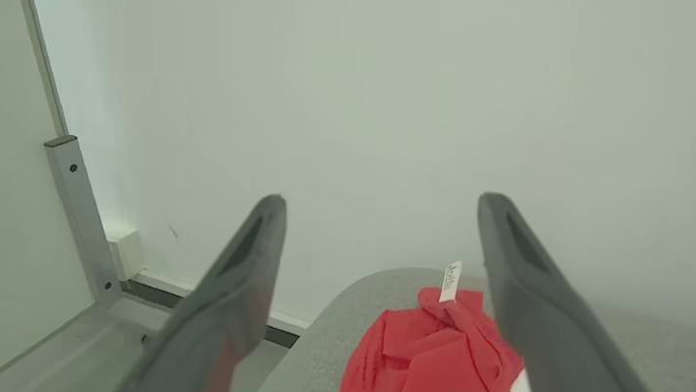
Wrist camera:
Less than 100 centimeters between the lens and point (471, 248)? yes
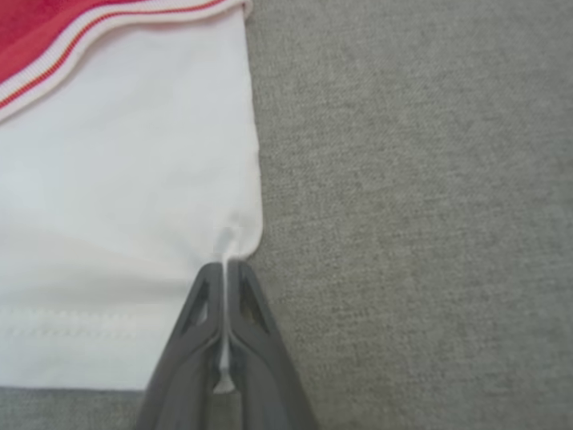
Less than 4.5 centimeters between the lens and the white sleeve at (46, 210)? no
